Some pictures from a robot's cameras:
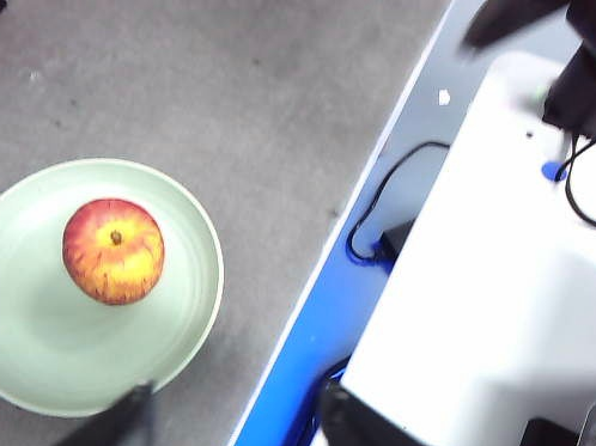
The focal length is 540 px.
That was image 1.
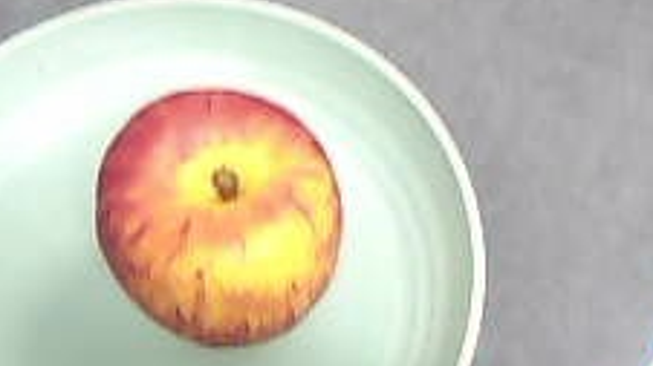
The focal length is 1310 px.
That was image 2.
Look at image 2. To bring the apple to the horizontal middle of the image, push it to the right.
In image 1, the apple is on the left.
